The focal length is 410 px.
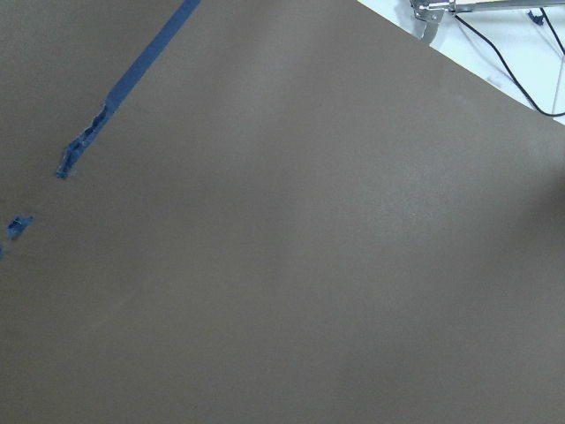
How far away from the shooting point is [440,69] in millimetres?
359

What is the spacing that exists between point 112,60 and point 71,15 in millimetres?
43

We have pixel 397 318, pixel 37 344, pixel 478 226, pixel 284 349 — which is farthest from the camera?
pixel 478 226

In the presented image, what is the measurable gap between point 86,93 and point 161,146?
2.29 inches

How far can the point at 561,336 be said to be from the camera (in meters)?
0.311

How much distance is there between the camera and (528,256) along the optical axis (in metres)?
0.324

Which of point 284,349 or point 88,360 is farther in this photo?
point 284,349

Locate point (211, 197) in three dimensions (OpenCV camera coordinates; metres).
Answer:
(-0.046, -0.011, 0.266)

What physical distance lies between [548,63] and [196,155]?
546mm

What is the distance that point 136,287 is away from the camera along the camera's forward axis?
238mm

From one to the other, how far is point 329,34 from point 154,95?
15.3 cm

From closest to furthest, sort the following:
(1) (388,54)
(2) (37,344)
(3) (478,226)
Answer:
(2) (37,344)
(3) (478,226)
(1) (388,54)

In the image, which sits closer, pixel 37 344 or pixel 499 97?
pixel 37 344

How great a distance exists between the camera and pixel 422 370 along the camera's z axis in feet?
0.891

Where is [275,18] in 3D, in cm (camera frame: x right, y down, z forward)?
(-0.6, -15.5, 32.5)

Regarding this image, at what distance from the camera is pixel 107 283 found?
23.4 centimetres

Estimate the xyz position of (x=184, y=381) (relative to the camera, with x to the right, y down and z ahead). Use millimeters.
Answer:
(-55, 94, 230)

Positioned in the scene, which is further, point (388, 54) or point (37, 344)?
point (388, 54)

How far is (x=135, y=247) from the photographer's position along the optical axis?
0.244m

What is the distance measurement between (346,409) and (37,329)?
0.182 meters

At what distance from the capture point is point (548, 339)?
307 mm

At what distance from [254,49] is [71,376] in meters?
0.248

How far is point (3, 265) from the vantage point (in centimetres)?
22.2
